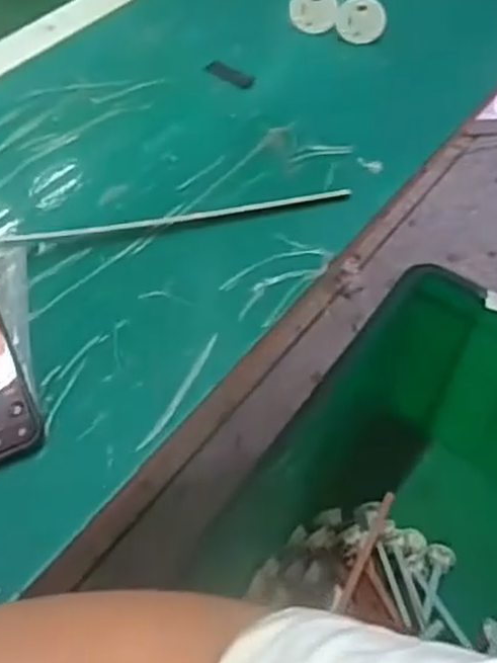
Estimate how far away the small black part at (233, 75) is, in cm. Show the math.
Edge pixels: (206, 65), (253, 85)
Actual size ≈ 4.0 cm
Size in the image = √((253 − 206)² + (85 − 65)²) = 51 px
Focal length ≈ 740 px
Depth = focal length × actual size ÷ size in the image = 740 × 4.0 ÷ 51 = 58.0 cm
